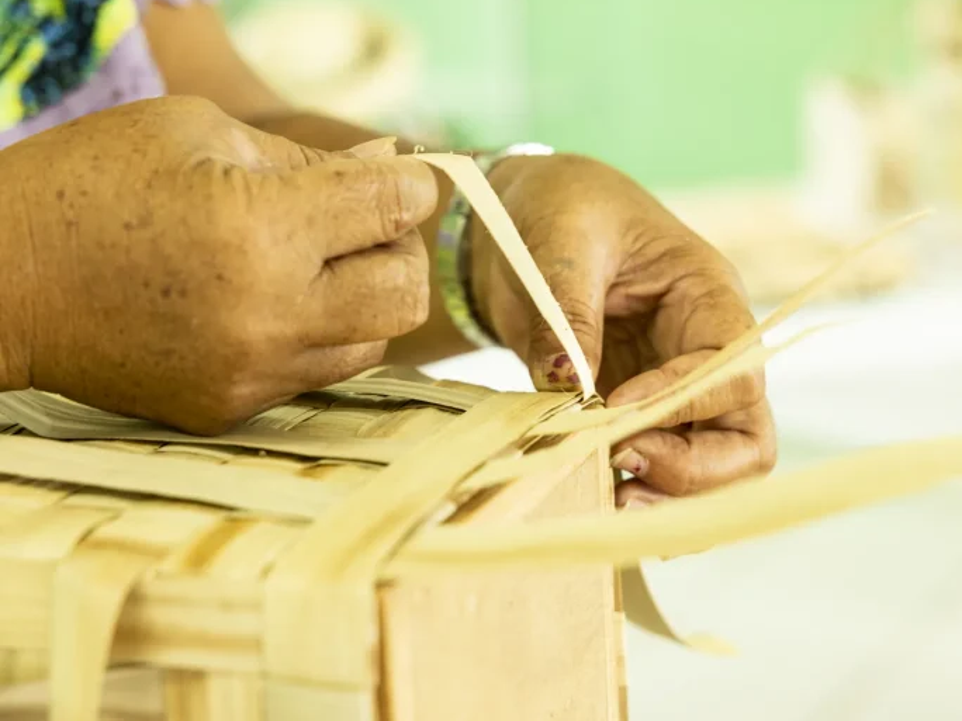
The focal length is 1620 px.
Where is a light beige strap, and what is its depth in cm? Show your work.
Pixel: (512, 253)
Edges: (450, 155), (594, 394)
Size in pixels = √((594 - 450)² + (394 - 155)²) = 279 px
True size ≈ 7.2 cm
Distance from the camera = focal length · true size / size in pixels = 1620 · 7.2 / 279 = 41.8 cm
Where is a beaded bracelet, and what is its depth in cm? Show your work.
Pixel: (463, 253)
Edges: (453, 323), (488, 155)
Size in pixels = √((488 - 453)² + (323 - 155)²) = 172 px
True size ≈ 5.8 cm
Distance from the camera = focal length · true size / size in pixels = 1620 · 5.8 / 172 = 54.6 cm
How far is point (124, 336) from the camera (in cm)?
38.9
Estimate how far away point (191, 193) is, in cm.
38.0
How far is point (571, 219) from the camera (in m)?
0.490
